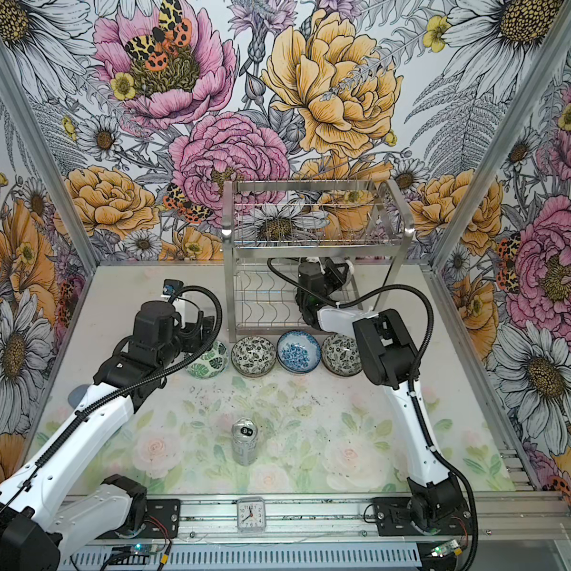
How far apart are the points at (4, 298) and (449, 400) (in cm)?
110.8
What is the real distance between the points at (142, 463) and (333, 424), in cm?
45.9
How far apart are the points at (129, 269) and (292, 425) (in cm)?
74.5
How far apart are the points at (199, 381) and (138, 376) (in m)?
0.423
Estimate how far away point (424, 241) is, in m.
1.222
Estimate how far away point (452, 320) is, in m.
1.122
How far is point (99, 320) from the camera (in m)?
1.068
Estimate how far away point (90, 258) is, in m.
1.211
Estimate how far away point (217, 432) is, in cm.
86.8
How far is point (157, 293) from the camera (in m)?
1.145
